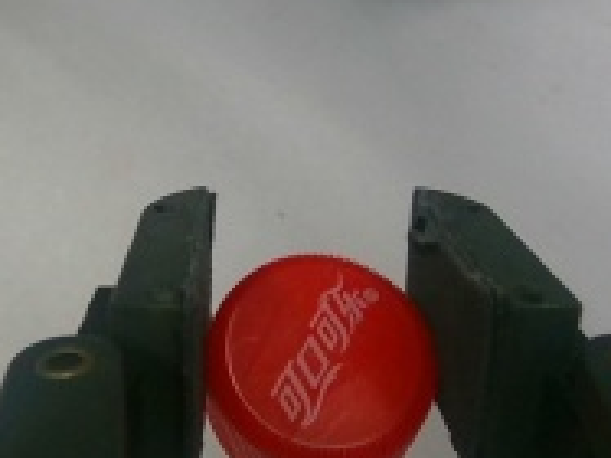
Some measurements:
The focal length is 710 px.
The camera sees the red bottle cap at (315, 371) at a depth of 8.4 centimetres.
The camera sees the surface at (184, 129) at a depth of 19.2 centimetres.
The camera sees the surface at (380, 129) at a depth of 19.1 centimetres.
The camera sees the surface at (544, 433) at a depth of 7.9 centimetres.
